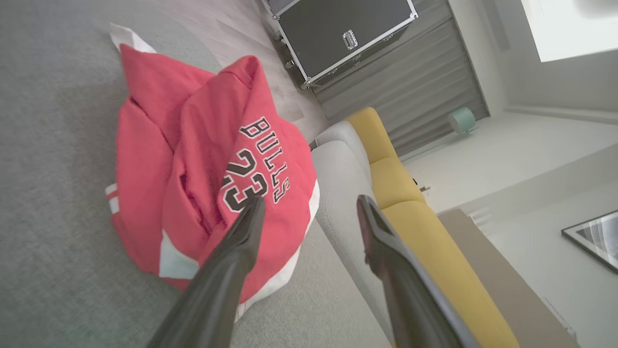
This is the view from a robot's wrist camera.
Estimate how far from the lens the surface at column 219, row 97 is.
6.0 inches.

Estimate how far from the lens the surface at column 148, row 74 is.
5.8 inches.

Estimate how far from the lens the surface at column 566, row 209 is.
61.9 inches.

Estimate how far from the lens the surface at column 400, row 53 is.
121.9 inches.

Estimate how far from the lens the surface at column 59, row 173 is.
4.8 inches.

Estimate how far from the lens the surface at column 292, row 220 is.
7.0 inches.

Could you estimate how far the surface at column 71, row 20 is from the camera?
6.6 inches.

If you measured straight from the surface at column 400, row 53 to the surface at column 566, row 209 with a ruler, what would you get?
99.3 inches.

